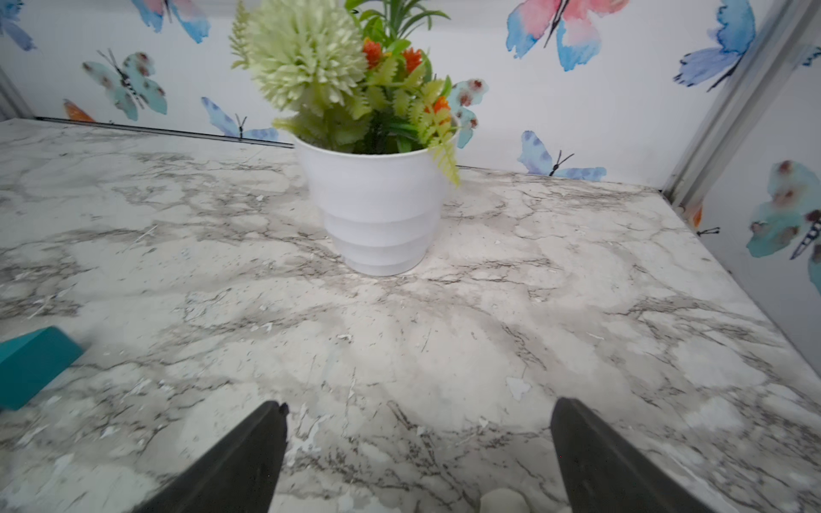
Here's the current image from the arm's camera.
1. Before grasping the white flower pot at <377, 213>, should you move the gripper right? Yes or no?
no
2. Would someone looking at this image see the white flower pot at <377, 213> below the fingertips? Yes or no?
no
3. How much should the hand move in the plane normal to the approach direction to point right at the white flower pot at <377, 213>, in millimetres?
25 left, then 22 up
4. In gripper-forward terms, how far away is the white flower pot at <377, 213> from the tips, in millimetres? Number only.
130
